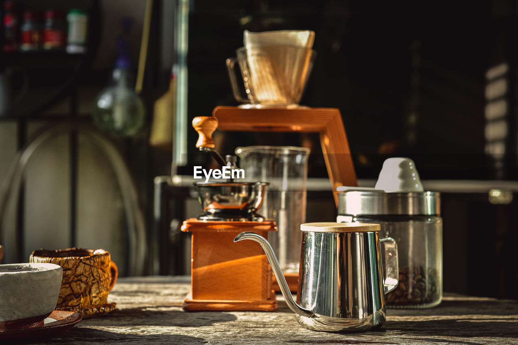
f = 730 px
A straight line from the metal jar lid seen at (389,203) to the brown glazed mug seen at (82,278) would be 32.7 cm long.
The camera sees the metal jar lid seen at (389,203) at a depth of 78.2 cm.
The real-world distance between the pour over stand seen at (298,125) and the surface at (429,233) is approximately 20.0 cm.
Relative to the camera, the wooden coffee grinder sits at a depth of 77.7 cm.
The picture puts the brown glazed mug at a depth of 71.1 cm.
